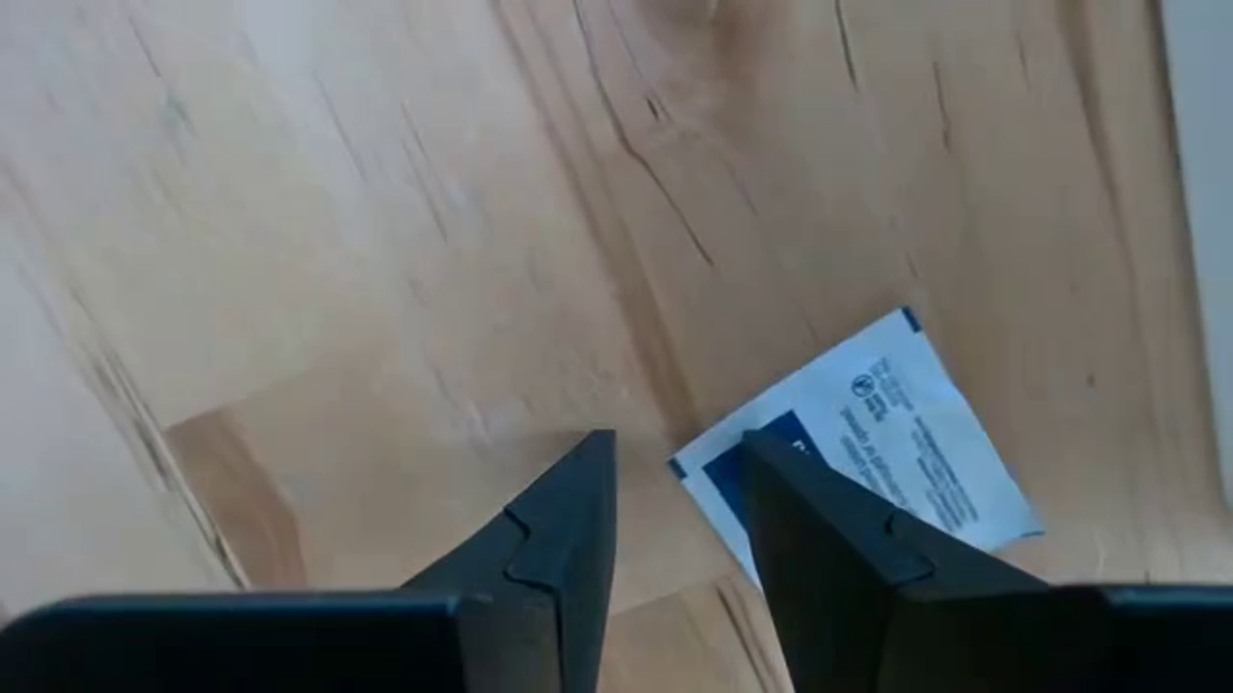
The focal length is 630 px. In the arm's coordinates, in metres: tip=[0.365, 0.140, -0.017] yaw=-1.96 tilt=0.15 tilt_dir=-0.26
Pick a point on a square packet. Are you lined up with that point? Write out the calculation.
Square packet: at (869, 453)
Where the gripper would land: (682, 455)
Gap right in the picture ≈ 0.030 m
Gap up in the picture ≈ 0.004 m
Picture right, in the arm's axes = (cos(yaw), sin(yaw)) = (cos(-1.96), sin(-1.96)) = (-0.379, -0.925)
Picture up, in the arm's axes = (-sin(yaw), cos(yaw)) = (0.925, -0.379)
Move = gap right · picture right + gap up · picture up = 0.030 · (-0.379, -0.925) + 0.004 · (0.925, -0.379) = (-0.008, -0.029) m
Target = tip + move = (0.365, 0.140) + (-0.008, -0.029) = (0.357, 0.111) m
Length of the move = √((-0.008)² + (-0.029)²) = 0.030 m
Lined up (within 0.02 m)? 0.030 ≥ 0.02, so no
